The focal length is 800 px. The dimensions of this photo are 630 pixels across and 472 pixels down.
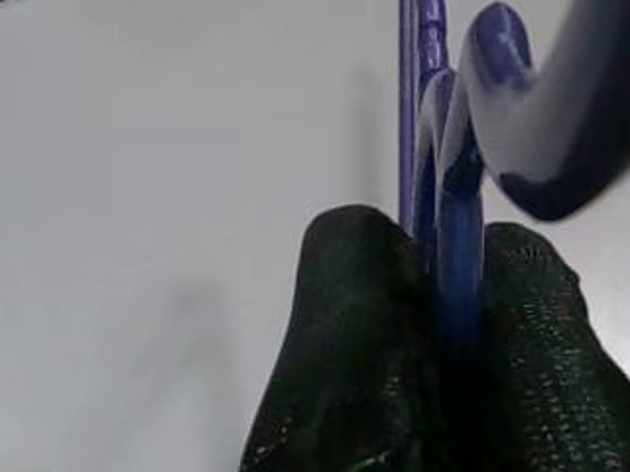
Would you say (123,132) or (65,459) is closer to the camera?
(65,459)

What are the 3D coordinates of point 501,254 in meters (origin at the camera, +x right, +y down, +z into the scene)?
(0.018, 0.002, 0.077)

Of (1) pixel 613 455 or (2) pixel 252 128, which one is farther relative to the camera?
(2) pixel 252 128

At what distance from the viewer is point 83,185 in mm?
297

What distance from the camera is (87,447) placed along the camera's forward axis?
0.729 feet

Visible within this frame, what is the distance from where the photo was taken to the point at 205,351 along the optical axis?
246mm

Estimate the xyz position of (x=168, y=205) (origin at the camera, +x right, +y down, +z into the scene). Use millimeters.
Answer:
(-52, -11, 291)

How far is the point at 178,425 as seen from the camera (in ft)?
0.746

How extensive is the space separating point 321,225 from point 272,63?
0.297 metres

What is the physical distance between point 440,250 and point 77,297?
0.670 feet

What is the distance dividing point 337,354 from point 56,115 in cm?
29.1

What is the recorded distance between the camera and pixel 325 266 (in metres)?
0.077

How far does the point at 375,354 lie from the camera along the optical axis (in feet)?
0.212

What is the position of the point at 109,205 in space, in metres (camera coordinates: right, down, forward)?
(-0.073, -0.011, 0.290)

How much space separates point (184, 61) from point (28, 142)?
8.6cm

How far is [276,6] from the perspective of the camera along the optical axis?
41.4cm

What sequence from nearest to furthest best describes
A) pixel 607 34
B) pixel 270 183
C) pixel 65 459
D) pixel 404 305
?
pixel 607 34
pixel 404 305
pixel 65 459
pixel 270 183

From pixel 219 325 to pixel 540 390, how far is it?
19.7 cm

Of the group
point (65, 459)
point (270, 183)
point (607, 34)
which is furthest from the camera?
point (270, 183)

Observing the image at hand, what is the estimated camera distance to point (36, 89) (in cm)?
34.3

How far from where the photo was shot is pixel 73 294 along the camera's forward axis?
0.259 meters

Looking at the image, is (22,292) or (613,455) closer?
(613,455)

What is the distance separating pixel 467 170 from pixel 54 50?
335 millimetres
